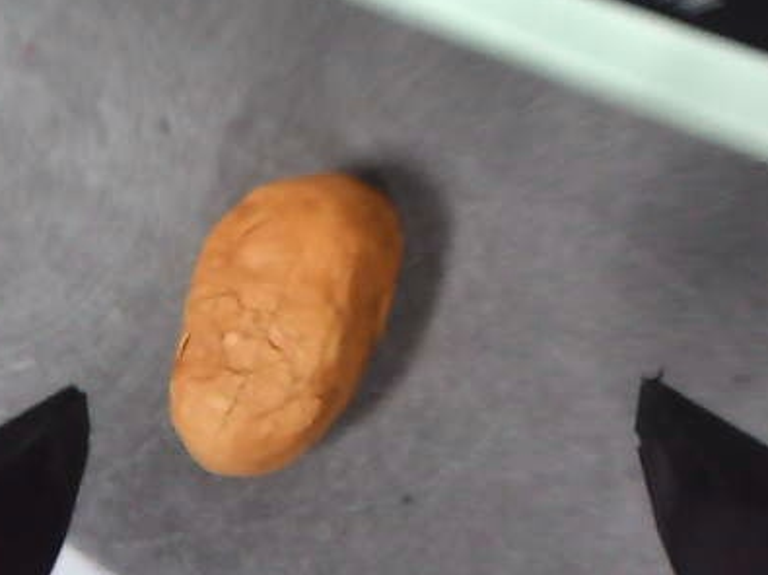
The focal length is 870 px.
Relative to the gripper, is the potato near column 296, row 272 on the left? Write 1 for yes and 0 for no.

1

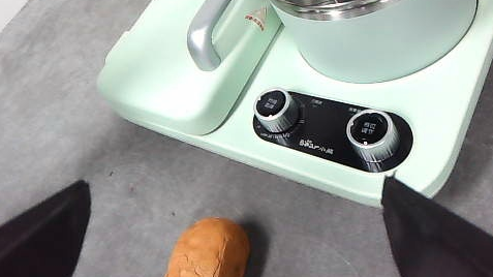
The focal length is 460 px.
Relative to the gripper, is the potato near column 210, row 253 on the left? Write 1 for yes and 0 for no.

1

